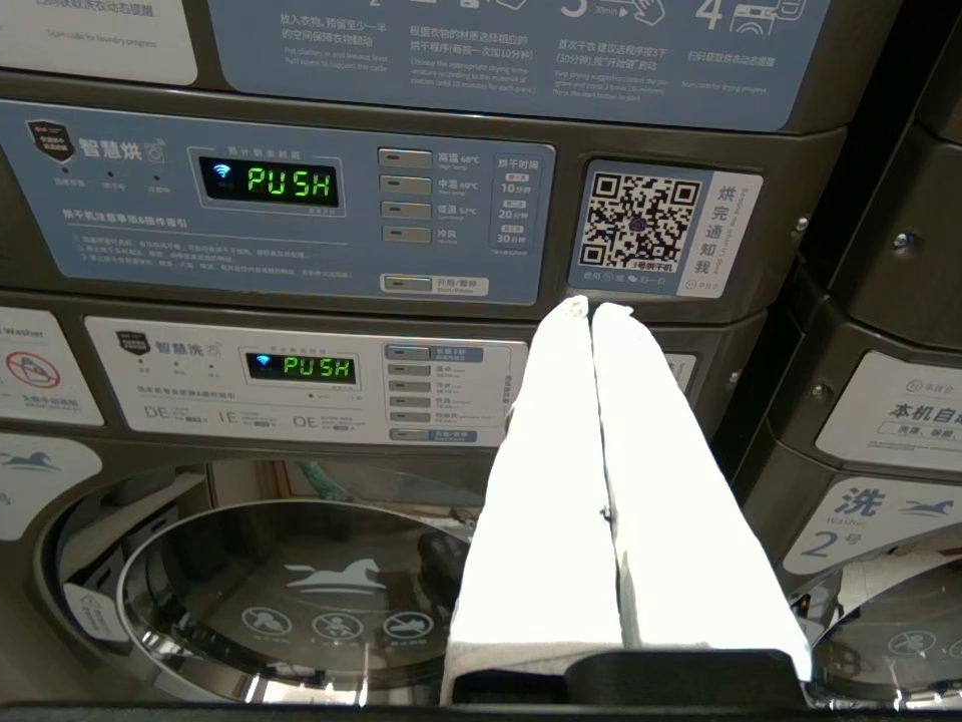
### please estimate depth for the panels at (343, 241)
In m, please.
about 0.373 m

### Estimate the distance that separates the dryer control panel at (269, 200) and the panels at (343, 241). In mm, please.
about 43 mm

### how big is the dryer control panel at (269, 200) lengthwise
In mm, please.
about 280 mm

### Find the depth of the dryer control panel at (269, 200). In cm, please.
about 35.5 cm

